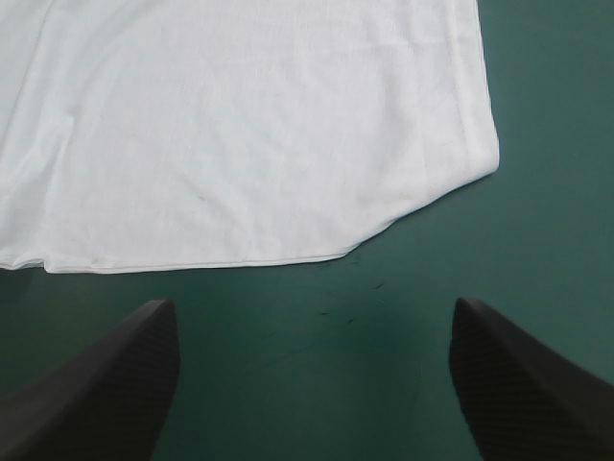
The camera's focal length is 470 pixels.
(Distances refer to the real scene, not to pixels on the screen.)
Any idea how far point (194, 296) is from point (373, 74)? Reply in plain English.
About 216 millimetres apart.

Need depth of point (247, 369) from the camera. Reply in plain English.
Roughly 336 millimetres from the viewpoint.

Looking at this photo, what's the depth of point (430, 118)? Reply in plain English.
354 millimetres or so.

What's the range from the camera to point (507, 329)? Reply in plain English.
Around 100 millimetres.

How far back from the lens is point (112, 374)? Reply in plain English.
Depth: 86 millimetres.

